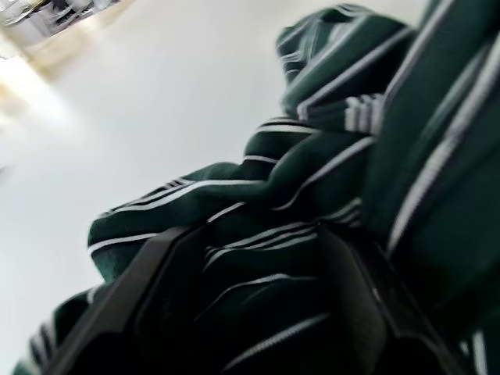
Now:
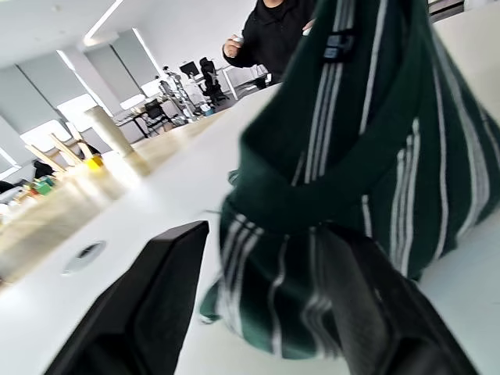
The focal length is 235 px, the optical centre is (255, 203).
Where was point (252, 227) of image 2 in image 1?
moved
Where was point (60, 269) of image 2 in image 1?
out of view
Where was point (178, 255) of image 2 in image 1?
on the gripper
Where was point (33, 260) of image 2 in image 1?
out of view
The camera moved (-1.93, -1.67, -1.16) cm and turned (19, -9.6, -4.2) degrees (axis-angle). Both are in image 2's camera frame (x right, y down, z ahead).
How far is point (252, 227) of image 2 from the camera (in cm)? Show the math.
Same point in image 1: it moved, so can't triangulate
Depth ≈ 10.5 cm
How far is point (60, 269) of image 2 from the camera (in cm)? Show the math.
Same point in image 1: out of view, so can't triangulate
Depth ≈ 29.9 cm
